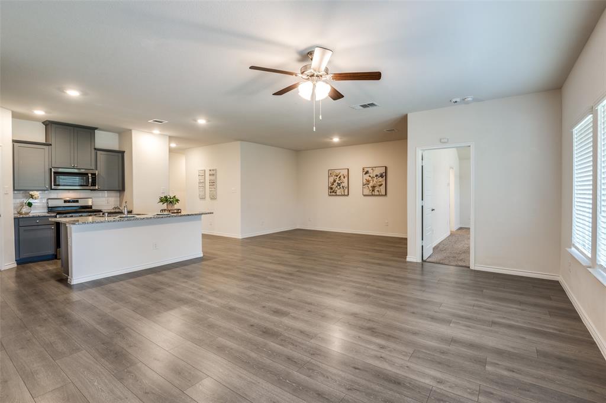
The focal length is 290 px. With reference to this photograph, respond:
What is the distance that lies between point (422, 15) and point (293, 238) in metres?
6.35

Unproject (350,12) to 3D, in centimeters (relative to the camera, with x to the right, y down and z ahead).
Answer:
(38, -154, 233)

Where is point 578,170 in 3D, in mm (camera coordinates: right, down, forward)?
(3094, -352, 3223)

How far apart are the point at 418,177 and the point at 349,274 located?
2.19 meters

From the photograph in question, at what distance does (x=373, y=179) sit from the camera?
858 cm

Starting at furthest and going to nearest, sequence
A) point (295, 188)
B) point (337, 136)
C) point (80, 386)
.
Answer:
point (295, 188), point (337, 136), point (80, 386)

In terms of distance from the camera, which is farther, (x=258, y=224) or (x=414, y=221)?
(x=258, y=224)

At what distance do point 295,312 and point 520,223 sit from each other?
12.2 feet

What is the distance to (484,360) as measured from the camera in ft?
7.20

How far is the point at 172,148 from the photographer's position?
30.2 ft

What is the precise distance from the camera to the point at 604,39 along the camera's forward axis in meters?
2.32

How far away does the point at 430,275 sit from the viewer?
4.41 meters

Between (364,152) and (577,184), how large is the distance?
19.0ft

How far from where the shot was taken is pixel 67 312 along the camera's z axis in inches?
121

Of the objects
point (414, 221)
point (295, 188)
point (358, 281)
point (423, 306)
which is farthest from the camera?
point (295, 188)

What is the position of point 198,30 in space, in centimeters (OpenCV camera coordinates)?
(-94, -155, 260)

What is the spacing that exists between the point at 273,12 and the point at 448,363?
3064 mm

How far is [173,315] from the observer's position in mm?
3012

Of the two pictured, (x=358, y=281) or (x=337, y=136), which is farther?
(x=337, y=136)

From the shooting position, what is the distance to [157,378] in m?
1.99

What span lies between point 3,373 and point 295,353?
209 cm

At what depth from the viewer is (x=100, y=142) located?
6582 millimetres

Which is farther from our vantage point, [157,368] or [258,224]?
[258,224]
